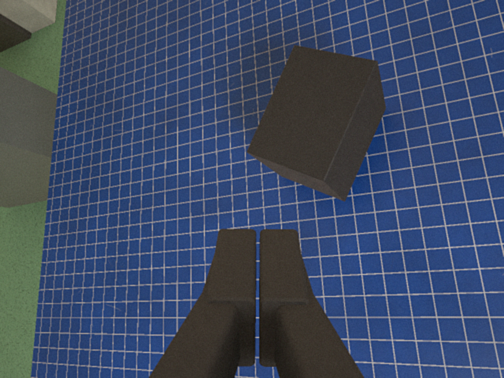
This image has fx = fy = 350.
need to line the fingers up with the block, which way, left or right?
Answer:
Right
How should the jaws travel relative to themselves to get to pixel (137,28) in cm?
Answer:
Left: 15.3 centimetres, up: 2.3 centimetres and forward: 40.5 centimetres
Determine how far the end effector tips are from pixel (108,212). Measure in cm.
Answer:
Roughly 34.3 centimetres
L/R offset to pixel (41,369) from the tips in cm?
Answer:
Left: 23.9 centimetres
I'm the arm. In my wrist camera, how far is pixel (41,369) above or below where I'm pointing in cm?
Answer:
Down: 30.3 centimetres
